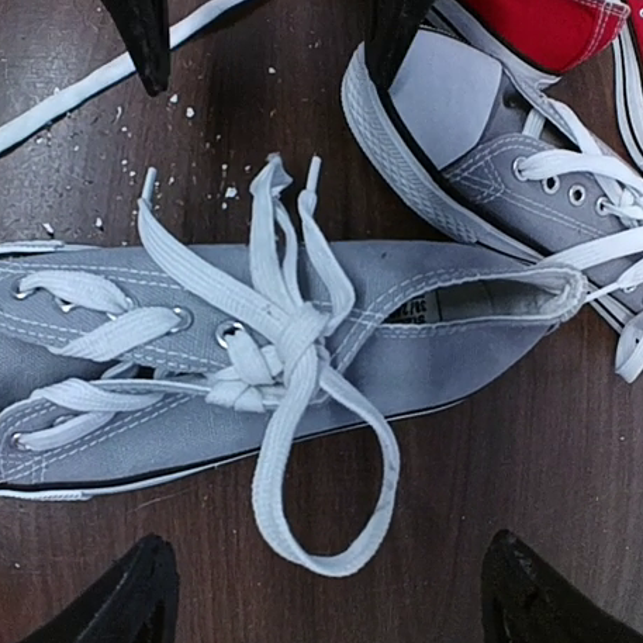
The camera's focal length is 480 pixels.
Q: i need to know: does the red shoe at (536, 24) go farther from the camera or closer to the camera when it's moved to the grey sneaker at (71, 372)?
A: closer
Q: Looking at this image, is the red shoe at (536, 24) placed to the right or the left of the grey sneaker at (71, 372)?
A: right
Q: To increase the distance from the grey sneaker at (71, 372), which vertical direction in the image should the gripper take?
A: down
